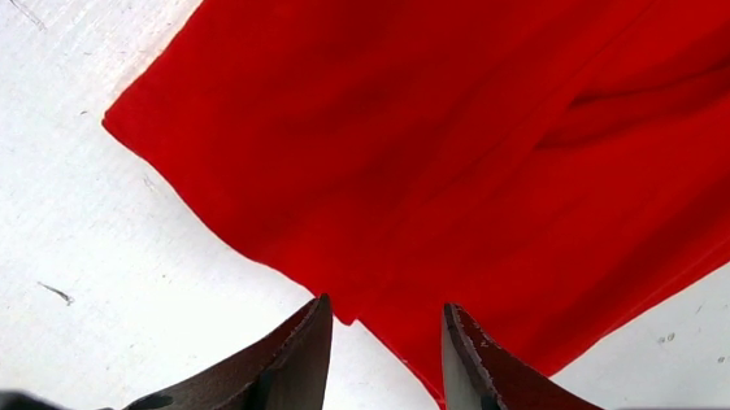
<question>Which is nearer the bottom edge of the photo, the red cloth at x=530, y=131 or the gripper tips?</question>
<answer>The gripper tips.</answer>
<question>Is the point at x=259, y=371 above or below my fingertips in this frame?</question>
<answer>Below.</answer>
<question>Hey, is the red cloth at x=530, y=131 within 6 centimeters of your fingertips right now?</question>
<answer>No.</answer>
